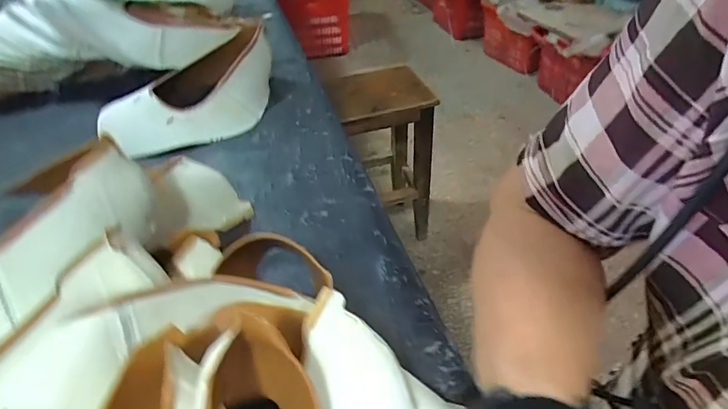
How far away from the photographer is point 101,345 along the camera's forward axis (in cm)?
26.2

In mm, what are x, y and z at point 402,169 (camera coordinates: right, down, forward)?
(103, -93, 1242)

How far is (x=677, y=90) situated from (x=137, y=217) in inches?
12.82

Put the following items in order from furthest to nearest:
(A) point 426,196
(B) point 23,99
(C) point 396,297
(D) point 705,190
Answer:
(A) point 426,196, (B) point 23,99, (C) point 396,297, (D) point 705,190

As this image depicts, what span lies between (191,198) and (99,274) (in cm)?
15.3

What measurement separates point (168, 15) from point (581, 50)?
121.9cm

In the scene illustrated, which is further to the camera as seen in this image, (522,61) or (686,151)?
(522,61)

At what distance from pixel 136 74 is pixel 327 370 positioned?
531mm

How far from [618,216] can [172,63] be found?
0.55 metres

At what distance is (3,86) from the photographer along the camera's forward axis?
609 mm

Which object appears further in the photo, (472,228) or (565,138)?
(472,228)

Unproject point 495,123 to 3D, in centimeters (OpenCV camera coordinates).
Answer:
(43.9, -27.3, 154.5)

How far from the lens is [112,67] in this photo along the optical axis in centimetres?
60.8

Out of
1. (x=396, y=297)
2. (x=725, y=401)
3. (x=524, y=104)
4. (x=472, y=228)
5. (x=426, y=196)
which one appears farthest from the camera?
(x=524, y=104)

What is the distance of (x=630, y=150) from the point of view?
0.22 m

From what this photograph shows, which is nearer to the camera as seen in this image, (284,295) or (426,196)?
(284,295)

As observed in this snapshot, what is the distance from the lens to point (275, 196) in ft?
1.53

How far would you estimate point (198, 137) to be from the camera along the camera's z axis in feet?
1.76

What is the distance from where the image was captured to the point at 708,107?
0.19 meters

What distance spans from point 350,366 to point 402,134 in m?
0.95

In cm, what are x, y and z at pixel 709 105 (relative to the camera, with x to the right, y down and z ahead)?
(13.9, -4.0, 18.6)

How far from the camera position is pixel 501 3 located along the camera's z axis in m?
1.49

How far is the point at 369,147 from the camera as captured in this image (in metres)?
1.59
